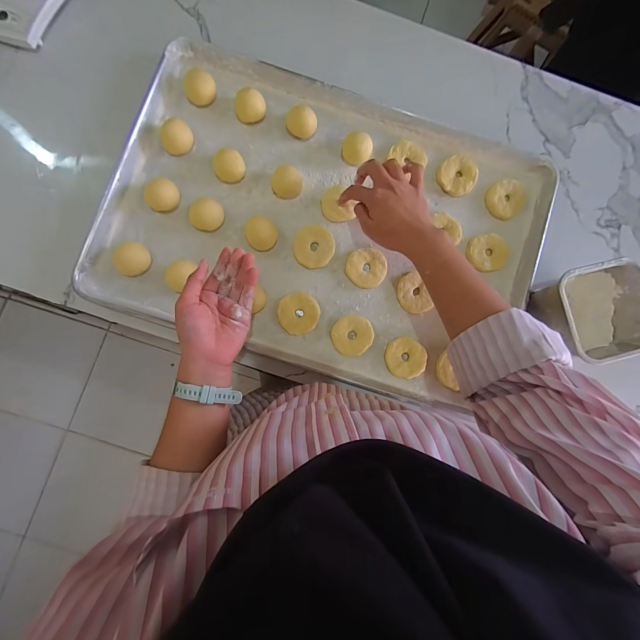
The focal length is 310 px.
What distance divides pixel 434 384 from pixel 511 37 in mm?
1549

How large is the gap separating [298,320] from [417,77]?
17.13 inches

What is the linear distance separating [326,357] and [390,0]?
1950 millimetres

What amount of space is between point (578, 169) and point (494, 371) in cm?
41.6

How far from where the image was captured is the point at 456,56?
47.8cm

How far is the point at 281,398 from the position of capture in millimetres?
371

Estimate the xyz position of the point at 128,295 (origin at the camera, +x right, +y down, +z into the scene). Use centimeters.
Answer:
(-26.9, -3.5, 42.9)

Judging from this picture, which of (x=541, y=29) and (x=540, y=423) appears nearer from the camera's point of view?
(x=540, y=423)

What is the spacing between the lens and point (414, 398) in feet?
1.366

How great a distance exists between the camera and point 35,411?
4.023ft

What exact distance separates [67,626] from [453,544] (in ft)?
0.722

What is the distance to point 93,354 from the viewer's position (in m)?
1.219

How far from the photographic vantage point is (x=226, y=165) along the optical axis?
425mm

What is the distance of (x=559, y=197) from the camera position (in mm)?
475

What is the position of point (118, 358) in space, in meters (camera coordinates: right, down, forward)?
(-0.835, 0.160, 1.269)

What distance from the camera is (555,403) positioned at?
0.853ft

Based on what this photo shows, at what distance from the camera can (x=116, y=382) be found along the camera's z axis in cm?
128.0

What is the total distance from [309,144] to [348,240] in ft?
0.512

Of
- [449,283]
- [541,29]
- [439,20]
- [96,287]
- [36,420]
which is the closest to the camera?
[449,283]

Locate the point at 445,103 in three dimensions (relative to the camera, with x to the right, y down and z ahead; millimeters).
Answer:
(200, -346, 489)

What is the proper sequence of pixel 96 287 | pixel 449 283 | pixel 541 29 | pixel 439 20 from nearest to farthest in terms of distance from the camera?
pixel 449 283
pixel 96 287
pixel 541 29
pixel 439 20

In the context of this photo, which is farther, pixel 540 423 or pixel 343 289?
pixel 343 289

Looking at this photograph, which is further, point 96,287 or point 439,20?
point 439,20
